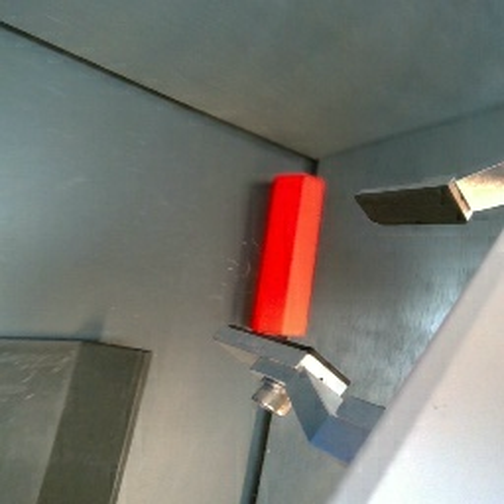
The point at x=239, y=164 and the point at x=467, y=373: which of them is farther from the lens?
The point at x=239, y=164.

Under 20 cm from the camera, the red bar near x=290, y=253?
Nope.

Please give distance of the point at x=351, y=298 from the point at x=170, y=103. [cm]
Approx. 22.2 cm.

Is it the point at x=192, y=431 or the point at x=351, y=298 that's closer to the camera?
The point at x=192, y=431.

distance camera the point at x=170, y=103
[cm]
Approx. 26.7 cm.

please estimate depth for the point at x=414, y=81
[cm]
Approx. 28.9 cm.

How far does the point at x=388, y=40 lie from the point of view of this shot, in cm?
Approx. 25.7 cm.

